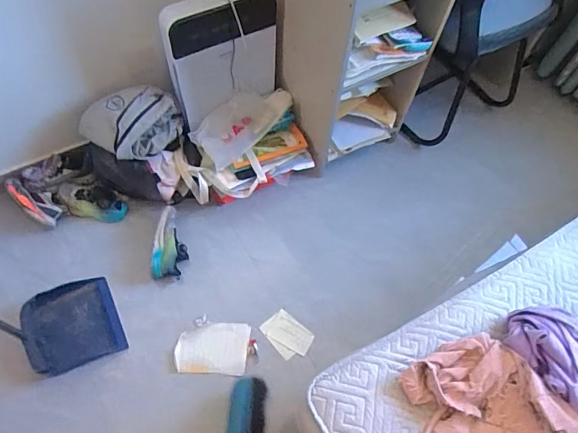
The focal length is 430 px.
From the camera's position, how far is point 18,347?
121.0 cm

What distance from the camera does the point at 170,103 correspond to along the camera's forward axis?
131.5 cm

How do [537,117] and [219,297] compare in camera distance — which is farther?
[537,117]

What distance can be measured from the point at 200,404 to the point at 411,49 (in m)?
1.122

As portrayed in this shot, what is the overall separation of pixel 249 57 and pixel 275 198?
46.2cm

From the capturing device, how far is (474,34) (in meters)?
1.233

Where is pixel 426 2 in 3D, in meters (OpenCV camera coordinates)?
(0.354, -0.550, 1.112)

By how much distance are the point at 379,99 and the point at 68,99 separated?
980mm

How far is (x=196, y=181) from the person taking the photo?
4.564 ft

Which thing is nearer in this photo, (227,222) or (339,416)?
(339,416)

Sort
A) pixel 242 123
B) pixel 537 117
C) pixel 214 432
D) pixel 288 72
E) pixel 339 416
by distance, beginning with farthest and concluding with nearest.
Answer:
pixel 537 117
pixel 288 72
pixel 242 123
pixel 214 432
pixel 339 416

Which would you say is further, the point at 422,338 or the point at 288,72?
the point at 288,72

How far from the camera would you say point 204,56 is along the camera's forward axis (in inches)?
47.31

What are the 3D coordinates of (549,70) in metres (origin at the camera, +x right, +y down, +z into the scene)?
(1.031, -0.577, 1.712)

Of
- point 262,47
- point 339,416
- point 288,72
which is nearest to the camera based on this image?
point 339,416

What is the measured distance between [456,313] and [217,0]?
0.941 m

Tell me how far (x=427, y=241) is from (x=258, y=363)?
2.261ft

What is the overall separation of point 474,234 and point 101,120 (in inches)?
49.73

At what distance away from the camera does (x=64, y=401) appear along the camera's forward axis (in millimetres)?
1137

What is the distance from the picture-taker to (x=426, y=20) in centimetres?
116.0

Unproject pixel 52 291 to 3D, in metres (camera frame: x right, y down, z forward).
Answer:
(-0.673, 0.215, 1.230)

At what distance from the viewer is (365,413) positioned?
2.438 ft

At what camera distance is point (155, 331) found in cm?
123.6
